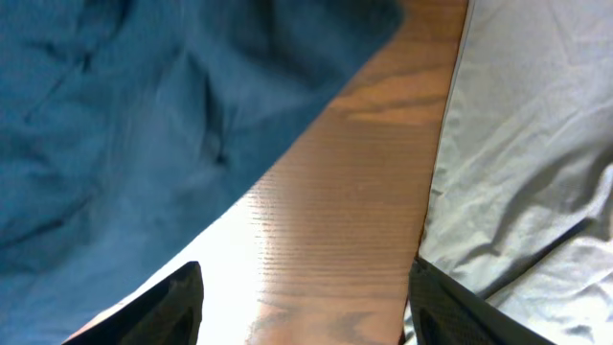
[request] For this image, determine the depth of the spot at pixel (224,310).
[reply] approx. 277 mm
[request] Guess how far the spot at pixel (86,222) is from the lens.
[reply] approx. 238 mm
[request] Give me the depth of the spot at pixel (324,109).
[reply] approx. 234 mm
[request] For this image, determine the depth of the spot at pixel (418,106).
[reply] approx. 242 mm
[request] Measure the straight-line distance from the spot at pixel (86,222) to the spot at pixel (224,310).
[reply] approx. 135 mm
